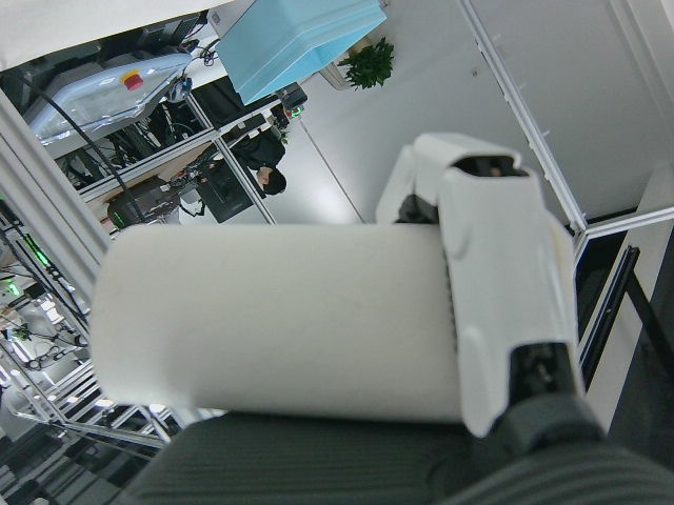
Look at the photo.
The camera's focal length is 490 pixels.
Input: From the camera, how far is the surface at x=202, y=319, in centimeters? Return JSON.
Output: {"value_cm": 10}
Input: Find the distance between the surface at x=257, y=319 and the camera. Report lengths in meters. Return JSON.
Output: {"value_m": 0.10}
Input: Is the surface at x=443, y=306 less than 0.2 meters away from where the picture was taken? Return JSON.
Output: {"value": true}
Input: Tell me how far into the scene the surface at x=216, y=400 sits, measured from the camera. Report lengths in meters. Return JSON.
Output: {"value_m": 0.11}
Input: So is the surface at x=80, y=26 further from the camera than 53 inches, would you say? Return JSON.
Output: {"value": false}
